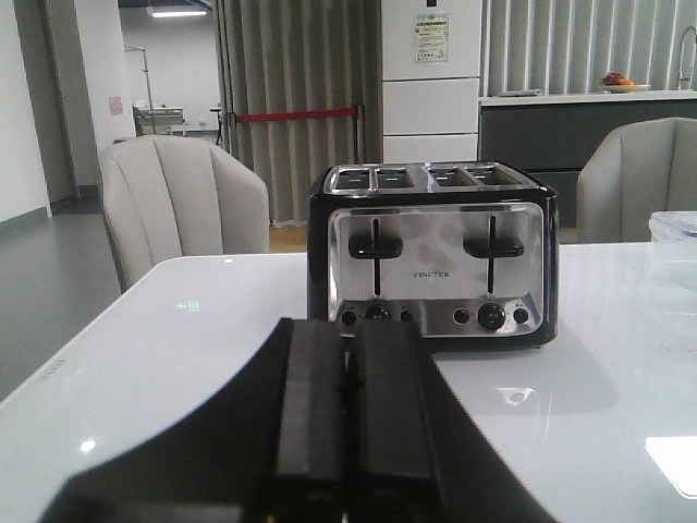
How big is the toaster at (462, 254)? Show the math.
True size: about 24.7 cm
Opposite edges: (308, 254), (557, 254)
Size in pixels = 557 - 308 = 249 px
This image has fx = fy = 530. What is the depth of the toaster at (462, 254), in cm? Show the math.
Distance = focal length * true size / size in pixels = 530 * 24.7 / 249 = 52.6 cm
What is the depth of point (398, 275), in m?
0.543
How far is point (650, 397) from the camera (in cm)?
48.0
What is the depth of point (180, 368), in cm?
56.4
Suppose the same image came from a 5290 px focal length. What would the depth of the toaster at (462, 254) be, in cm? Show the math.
Distance = focal length * true size / size in pixels = 5290 * 24.7 / 249 = 524.8 cm
